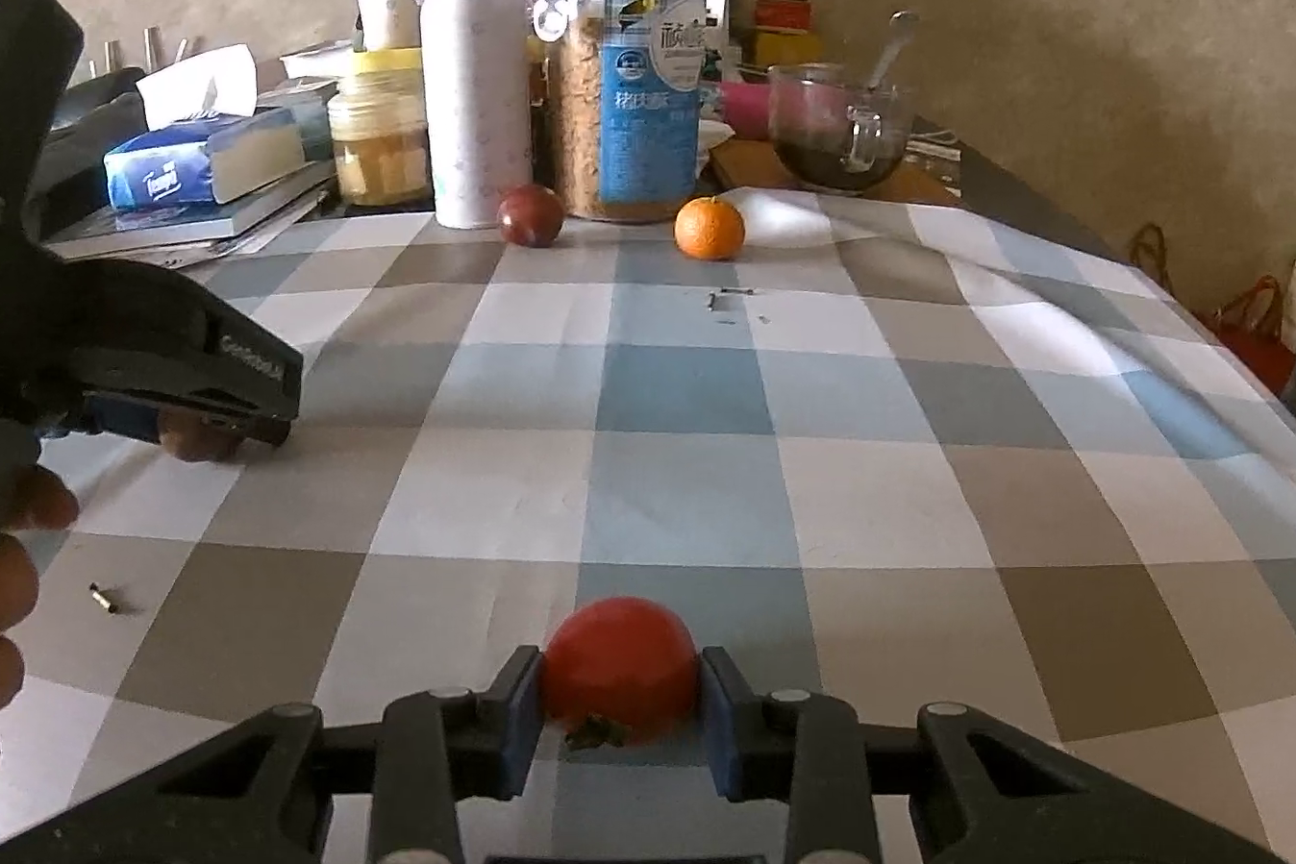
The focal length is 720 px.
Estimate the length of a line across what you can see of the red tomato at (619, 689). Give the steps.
True size: about 2.9 cm
Edges: (614, 597), (623, 744)
Size in pixels = sqrt((623 - 614)^2 + (744 - 597)^2) = 147 px
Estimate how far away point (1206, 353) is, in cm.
33.2
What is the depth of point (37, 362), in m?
0.10
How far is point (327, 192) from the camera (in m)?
0.49
